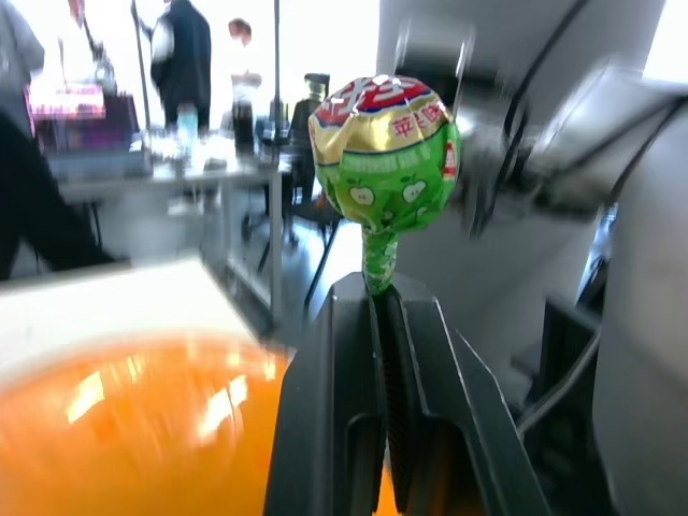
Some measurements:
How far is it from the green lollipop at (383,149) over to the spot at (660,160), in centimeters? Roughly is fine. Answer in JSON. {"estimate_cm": 25}
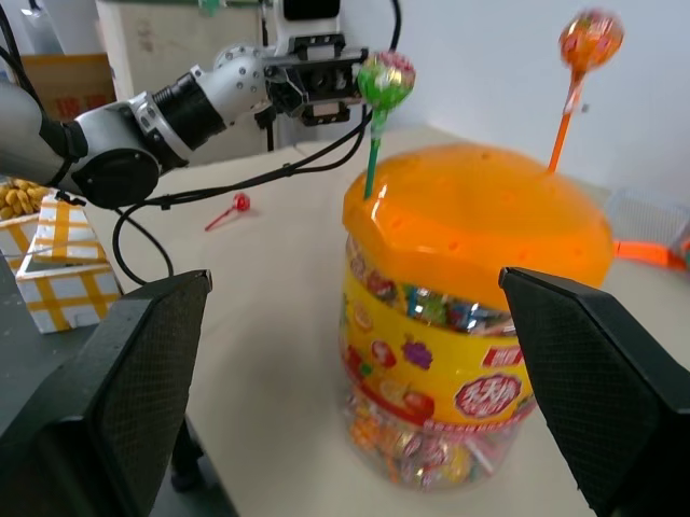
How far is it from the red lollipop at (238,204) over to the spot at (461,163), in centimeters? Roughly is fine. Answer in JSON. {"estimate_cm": 44}
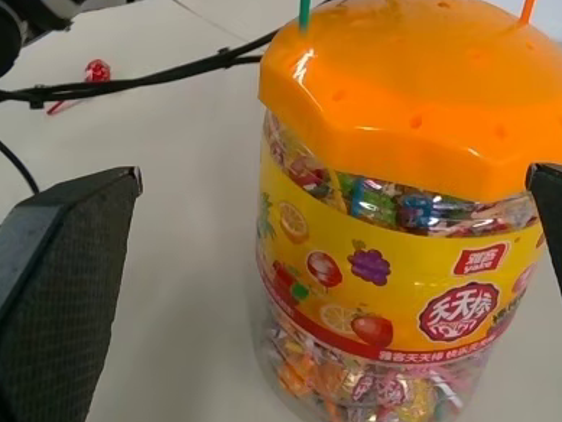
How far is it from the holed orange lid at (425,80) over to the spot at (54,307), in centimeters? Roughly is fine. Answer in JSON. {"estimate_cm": 16}
